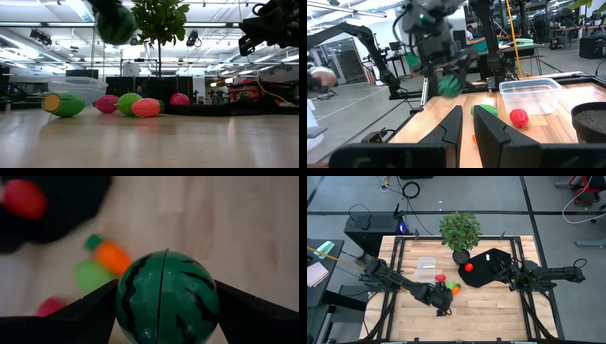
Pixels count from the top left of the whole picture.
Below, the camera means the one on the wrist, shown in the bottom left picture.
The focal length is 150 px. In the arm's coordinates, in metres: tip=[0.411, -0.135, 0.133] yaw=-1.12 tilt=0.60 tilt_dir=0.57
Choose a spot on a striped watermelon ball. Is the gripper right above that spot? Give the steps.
Striped watermelon ball: at (167, 298)
Going straight down, the gripper lands at: (164, 288)
Error right in the image ≈ 0.001 m
Error up in the image ≈ -0.007 m
Image right, in the arm's axes = (cos(yaw), sin(yaw)) = (cos(-1.12), sin(-1.12)) = (0.436, -0.900)
Image up, in the arm's axes = (-sin(yaw), cos(yaw)) = (0.900, 0.436)
Move = error right · image right + error up · image up = 0.001 · (0.436, -0.900) + (-0.007) · (0.900, 0.436) = (-0.006, -0.004) m
Target = tip + move = (0.411, -0.135) + (-0.006, -0.004) = (0.405, -0.139) m
Distance to move = √((-0.006)² + (-0.004)²) = 0.007 m
Lined up (within 0.02 m)? 0.007 < 0.02, so yes
